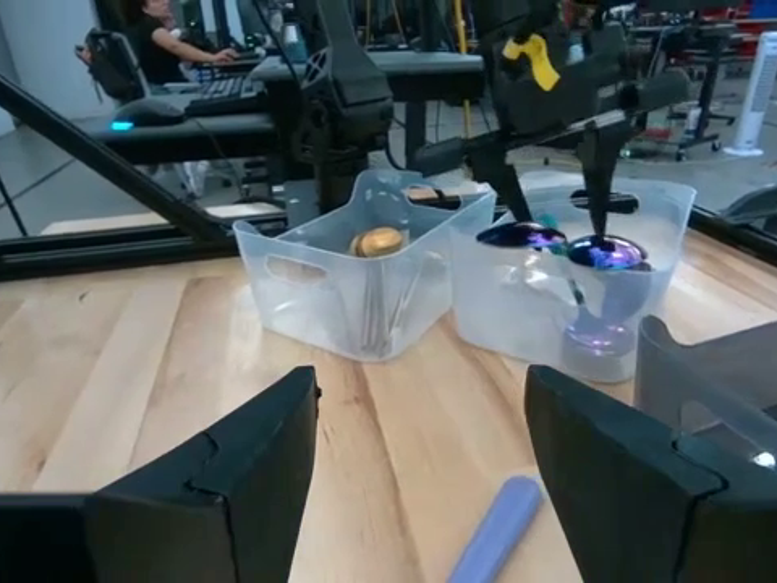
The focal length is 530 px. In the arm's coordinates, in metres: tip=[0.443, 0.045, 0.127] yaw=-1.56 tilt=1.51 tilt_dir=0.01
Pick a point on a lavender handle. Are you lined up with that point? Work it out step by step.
Lavender handle: at (504, 525)
Where the gripper would land if it went straight down: below the image
Gap right in the image ≈ 0.040 m
Gap up in the image ≈ 0.078 m
Image right, in the arm's axes = (cos(yaw), sin(yaw)) = (cos(-1.56), sin(-1.56)) = (0.011, -1.000)
Image up, in the arm's axes = (-sin(yaw), cos(yaw)) = (1.000, 0.011)
Move = gap right · image right + gap up · image up = 0.040 · (0.011, -1.000) + 0.078 · (1.000, 0.011) = (0.078, -0.039) m
New position = tip + move = (0.443, 0.045) + (0.078, -0.039) = (0.521, 0.006) m
Length of the move = √(0.078² + (-0.039)²) = 0.087 m
Lined up (within 0.02 m)? 0.087 ≥ 0.02, so no
